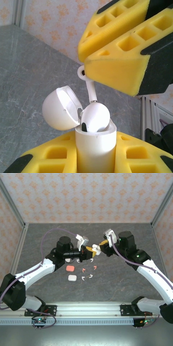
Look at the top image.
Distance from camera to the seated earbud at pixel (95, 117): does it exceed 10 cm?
no
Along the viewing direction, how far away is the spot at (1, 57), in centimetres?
48.8
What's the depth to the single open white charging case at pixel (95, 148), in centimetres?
6.3
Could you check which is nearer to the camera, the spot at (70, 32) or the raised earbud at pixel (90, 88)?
raised earbud at pixel (90, 88)
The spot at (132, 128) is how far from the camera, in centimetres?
50.1
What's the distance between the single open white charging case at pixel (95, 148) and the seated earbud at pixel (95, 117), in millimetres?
14
